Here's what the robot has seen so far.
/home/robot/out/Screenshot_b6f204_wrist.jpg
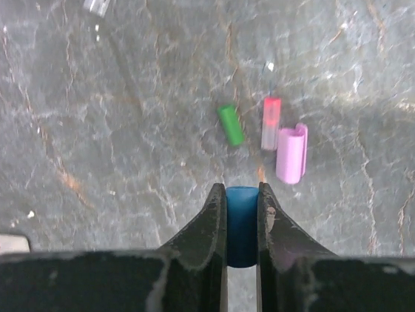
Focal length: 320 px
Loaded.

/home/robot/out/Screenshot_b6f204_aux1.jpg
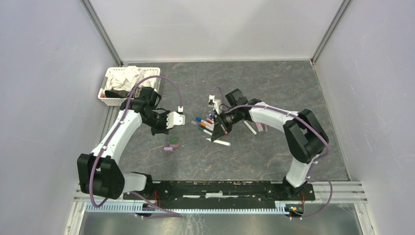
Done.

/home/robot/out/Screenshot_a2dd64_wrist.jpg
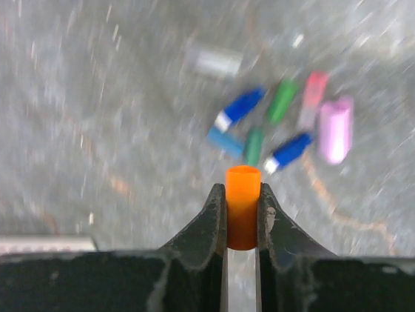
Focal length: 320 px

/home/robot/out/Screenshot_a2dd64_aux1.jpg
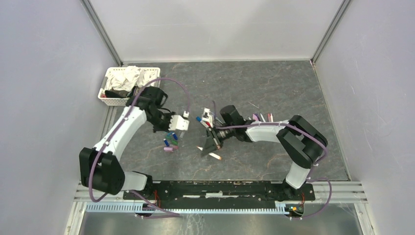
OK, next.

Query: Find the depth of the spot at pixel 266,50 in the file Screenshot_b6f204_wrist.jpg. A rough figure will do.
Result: 23 cm
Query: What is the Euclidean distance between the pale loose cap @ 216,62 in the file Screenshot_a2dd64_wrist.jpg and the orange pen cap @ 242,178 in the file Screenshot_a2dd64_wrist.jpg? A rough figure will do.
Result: 14 cm
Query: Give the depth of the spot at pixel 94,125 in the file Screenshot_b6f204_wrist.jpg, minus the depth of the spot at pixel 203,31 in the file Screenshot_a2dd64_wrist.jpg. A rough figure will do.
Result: 5 cm
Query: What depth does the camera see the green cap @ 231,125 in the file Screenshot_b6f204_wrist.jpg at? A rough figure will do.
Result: 25 cm
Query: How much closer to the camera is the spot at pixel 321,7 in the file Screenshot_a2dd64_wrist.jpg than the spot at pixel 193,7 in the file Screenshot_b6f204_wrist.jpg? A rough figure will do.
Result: 3 cm
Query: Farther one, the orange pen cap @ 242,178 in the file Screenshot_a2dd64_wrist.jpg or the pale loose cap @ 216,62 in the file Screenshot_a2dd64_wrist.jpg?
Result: the pale loose cap
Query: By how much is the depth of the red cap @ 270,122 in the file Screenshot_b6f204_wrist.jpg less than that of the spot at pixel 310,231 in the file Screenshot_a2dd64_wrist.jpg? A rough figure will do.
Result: 4 cm
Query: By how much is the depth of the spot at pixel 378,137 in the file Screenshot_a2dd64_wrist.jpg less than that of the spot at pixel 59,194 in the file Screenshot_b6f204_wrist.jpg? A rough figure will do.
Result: 8 cm
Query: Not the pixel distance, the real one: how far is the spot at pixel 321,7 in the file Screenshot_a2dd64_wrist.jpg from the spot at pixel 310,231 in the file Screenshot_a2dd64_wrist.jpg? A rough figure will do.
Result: 19 cm
